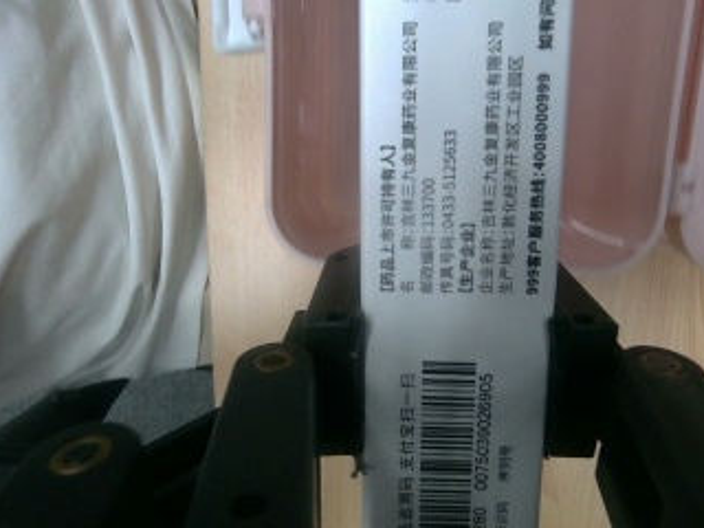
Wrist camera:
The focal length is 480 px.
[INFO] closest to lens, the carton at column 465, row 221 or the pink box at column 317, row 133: the carton
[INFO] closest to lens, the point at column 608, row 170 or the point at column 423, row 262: the point at column 423, row 262
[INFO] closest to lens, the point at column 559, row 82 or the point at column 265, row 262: the point at column 559, row 82
